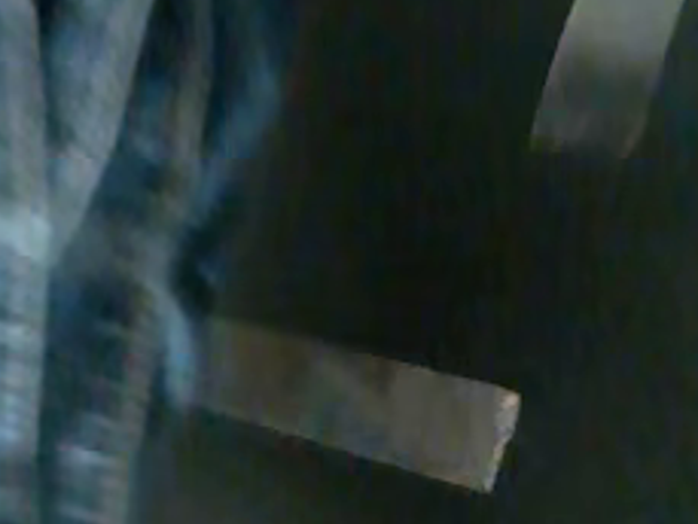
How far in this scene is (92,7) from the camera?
172mm

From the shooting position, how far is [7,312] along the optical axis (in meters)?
0.181

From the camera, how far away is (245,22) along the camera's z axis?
0.622ft

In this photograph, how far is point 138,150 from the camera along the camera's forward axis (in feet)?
0.603

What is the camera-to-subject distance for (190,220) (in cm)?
19.0
